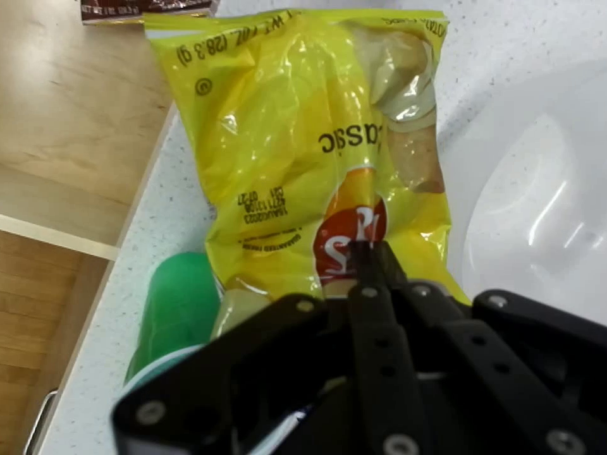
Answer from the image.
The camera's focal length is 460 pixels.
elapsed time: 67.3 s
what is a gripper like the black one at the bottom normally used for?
it's used for grabbing, holding and moving objects.
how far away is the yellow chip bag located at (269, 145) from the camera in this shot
approx. 15.9cm
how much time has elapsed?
67.3 seconds
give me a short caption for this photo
a black gripper reaching for a snack bag on a speckled countertop.
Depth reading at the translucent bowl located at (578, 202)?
approx. 40.7cm
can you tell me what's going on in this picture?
a black robotic gripper is over a yellow bag of chips on a speckled white counter, with a green object and a whitish bowl-like item nearby and an open drawer to the left.
